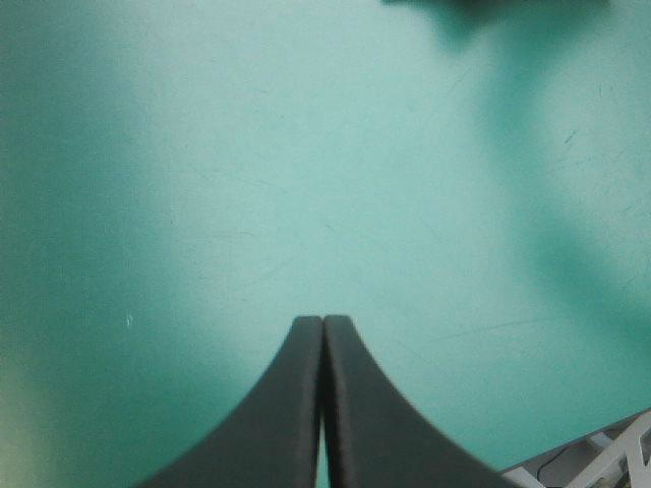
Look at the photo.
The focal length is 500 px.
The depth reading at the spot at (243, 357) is 33 centimetres.
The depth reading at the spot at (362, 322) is 35 centimetres.
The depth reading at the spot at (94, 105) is 36 centimetres.
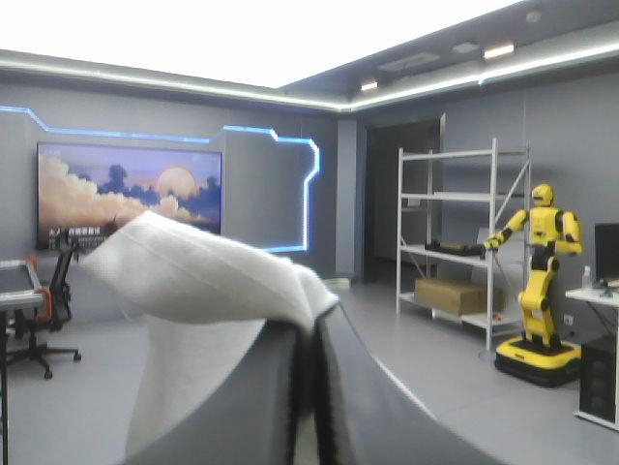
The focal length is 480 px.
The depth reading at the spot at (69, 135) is 493 centimetres.
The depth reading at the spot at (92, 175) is 488 centimetres.
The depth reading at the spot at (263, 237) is 572 centimetres.
